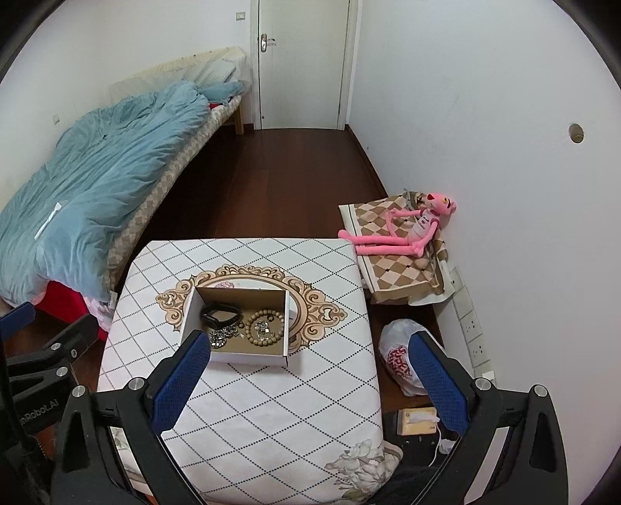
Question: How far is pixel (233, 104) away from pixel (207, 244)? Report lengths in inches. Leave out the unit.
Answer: 61.5

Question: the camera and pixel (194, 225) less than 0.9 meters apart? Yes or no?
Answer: no

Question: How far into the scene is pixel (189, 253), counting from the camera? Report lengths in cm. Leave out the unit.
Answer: 55.1

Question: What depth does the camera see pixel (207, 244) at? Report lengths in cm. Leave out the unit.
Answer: 57.1

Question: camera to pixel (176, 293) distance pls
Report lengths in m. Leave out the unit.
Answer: 0.478

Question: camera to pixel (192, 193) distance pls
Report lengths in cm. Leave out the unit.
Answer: 144.9

